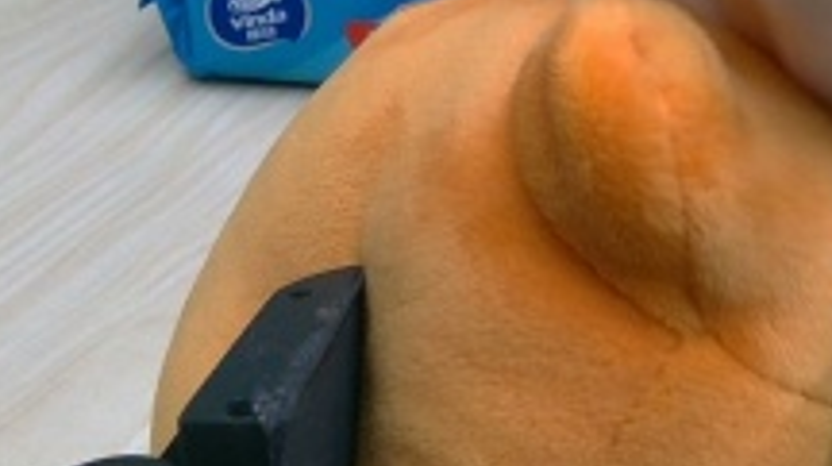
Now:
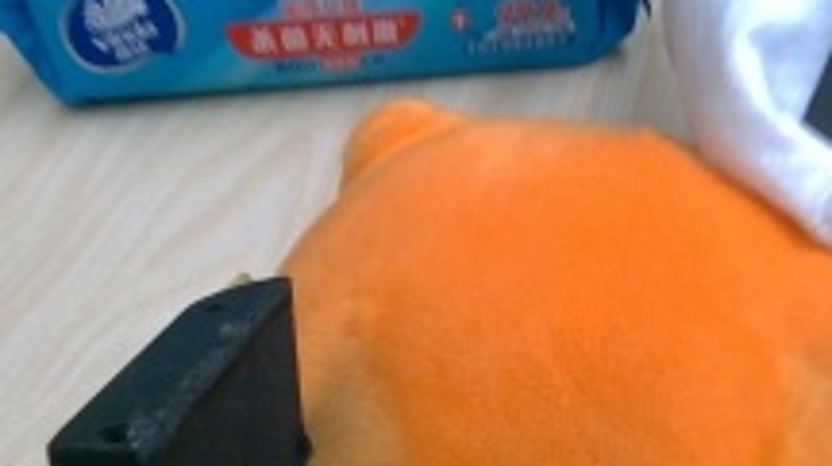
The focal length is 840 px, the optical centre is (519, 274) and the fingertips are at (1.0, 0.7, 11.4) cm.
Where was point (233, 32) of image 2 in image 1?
[351, 29]
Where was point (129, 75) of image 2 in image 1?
[253, 54]
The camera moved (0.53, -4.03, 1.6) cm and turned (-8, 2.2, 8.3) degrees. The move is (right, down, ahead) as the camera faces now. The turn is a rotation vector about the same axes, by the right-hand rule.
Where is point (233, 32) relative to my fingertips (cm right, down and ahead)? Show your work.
Match in image 1: (351, 29)
Lens distortion: small
Without the rotation = (351, 29) rotated by (8, -2.2, -8.3) degrees = (263, -76)
Shift in y = -76 - 32 = -108 px
Pixels from centre = -76 - 274 = -350 px
Depth = (focal length · move down - pixels from centre · move ahead) / shift = (840 · (-4.03) - (-350) · 1.6) / (-108) = (-3385.2 - (-560)) / (-108) = -2825.2 / (-108) = 26.2 cm
Right of the camera = (x - centre x) · depth / focal length = (233 - 519) · 26.2 / 840 = -8.9 cm
Down from the camera = (y - centre y) · depth / focal length = (32 - 274) · 26.2 / 840 = -7.5 cm
Offset = (right, down, depth) - fingertips = (-8.9, -7.5, 26.2) - (1.0, 0.7, 11.4) = (-9.9, -8.2, 14.8) cm
Would the fingertips close on that exact spot? no
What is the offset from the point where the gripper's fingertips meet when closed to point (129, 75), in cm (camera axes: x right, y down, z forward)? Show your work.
Match in image 1: (253, 54)
Lens distortion: small
Without the rotation = (253, 54) rotated by (8, -2.2, -8.3) degrees = (164, -34)
Shift in y = -34 - 75 = -109 px
Pixels from centre = -34 - 274 = -308 px
Depth = (focal length · move down - pixels from centre · move ahead) / shift = (840 · (-4.03) - (-308) · 1.6) / (-109) = (-3385.2 - (-492.8)) / (-109) = -2892.4 / (-109) = 26.5 cm
Right of the camera ≈ -12.5 cm
Down from the camera ≈ -6.4 cm
Offset = (right, down, depth) - fingertips = (-12.5, -6.4, 26.5) - (1.0, 0.7, 11.4) = (-13.5, -7.1, 15.1) cm
Would the fingertips close on that exact spot? no
